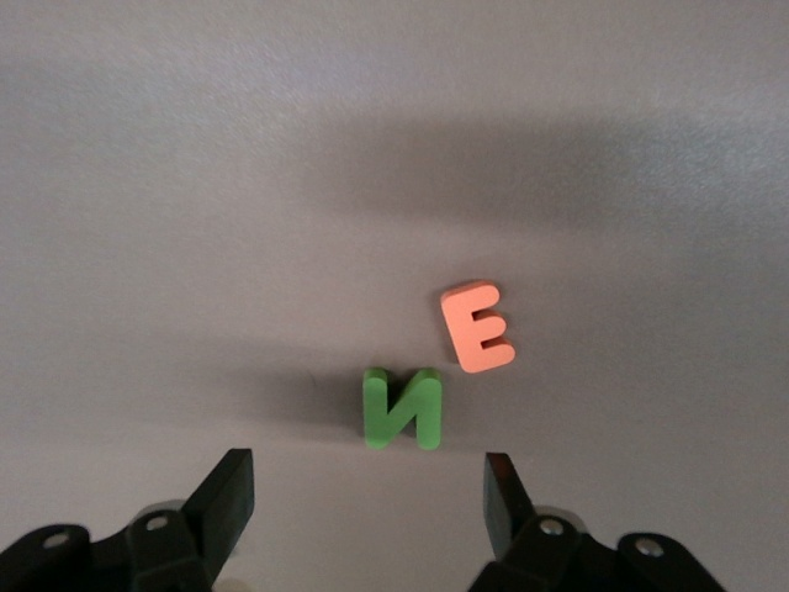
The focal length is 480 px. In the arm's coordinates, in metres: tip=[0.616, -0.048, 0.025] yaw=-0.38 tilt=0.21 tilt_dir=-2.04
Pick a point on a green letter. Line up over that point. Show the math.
Green letter: pixel (417, 403)
Spot straight below the gripper: (373, 439)
Gap right in the picture: about 0.017 m
Gap up in the picture: about 0.017 m
Picture right, in the arm's axes = (cos(yaw), sin(yaw)) = (cos(-0.38), sin(-0.38)) = (0.929, -0.371)
Picture up, in the arm's axes = (-sin(yaw), cos(yaw)) = (0.371, 0.929)
Move = gap right * picture right + gap up * picture up = 0.017 * (0.929, -0.371) + 0.017 * (0.371, 0.929) = (0.022, 0.009) m
New position = tip + move = (0.616, -0.048) + (0.022, 0.009) = (0.638, -0.039) m
Distance to move = sqrt(0.022^2 + 0.009^2) = 0.024 m
Lined up already (within 0.02 m)? 0.024 >= 0.02, so no
